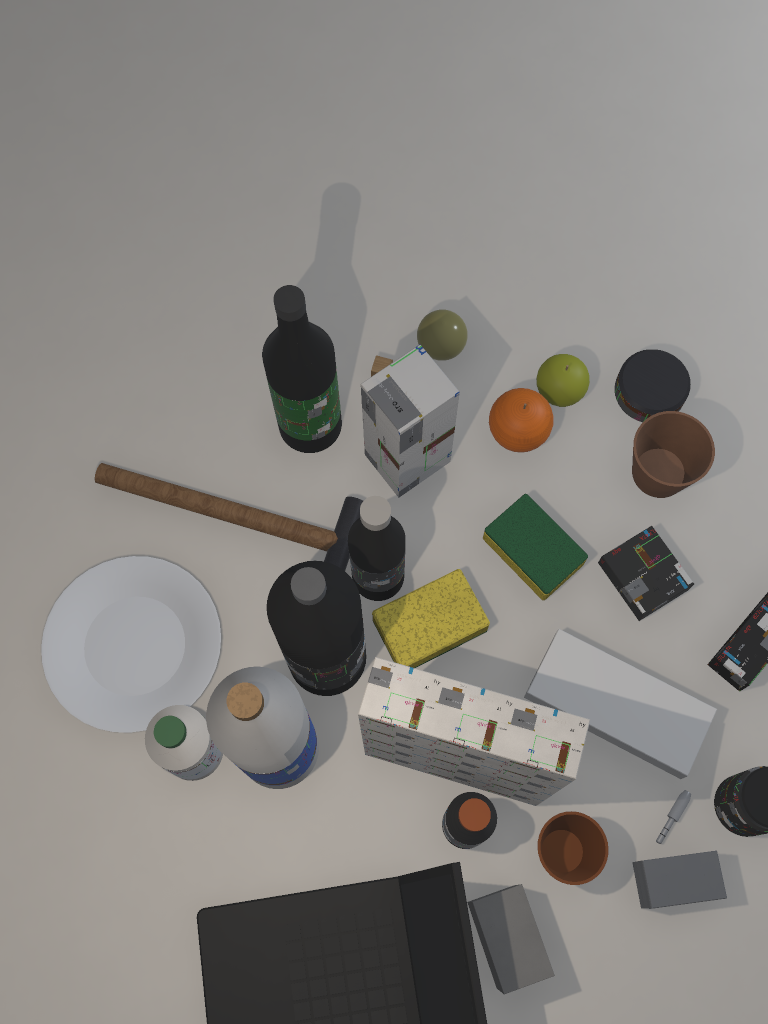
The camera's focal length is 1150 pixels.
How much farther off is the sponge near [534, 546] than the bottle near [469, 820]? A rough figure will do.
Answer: 0.2 meters
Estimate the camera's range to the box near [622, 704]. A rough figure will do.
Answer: 1.2 meters
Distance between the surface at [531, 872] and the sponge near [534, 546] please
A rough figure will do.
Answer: 0.4 meters
